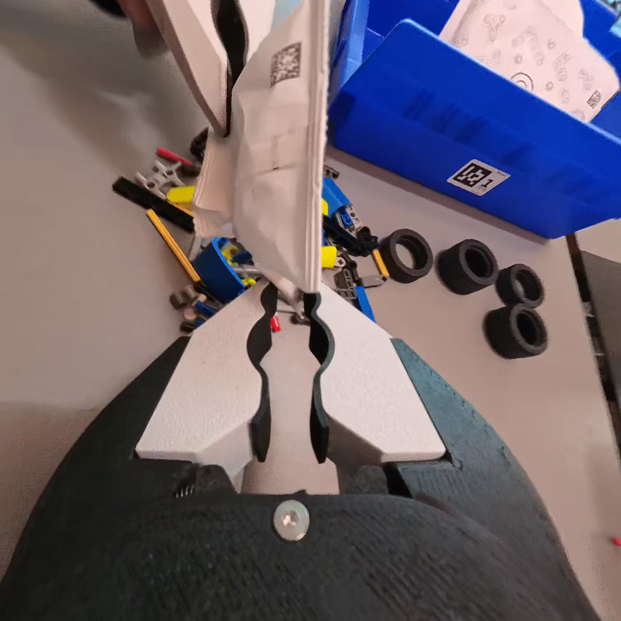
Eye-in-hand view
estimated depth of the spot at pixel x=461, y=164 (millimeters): 268
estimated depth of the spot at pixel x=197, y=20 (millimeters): 115
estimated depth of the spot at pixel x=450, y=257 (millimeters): 263
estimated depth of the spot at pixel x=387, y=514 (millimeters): 52
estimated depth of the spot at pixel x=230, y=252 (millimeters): 194
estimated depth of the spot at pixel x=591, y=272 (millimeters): 361
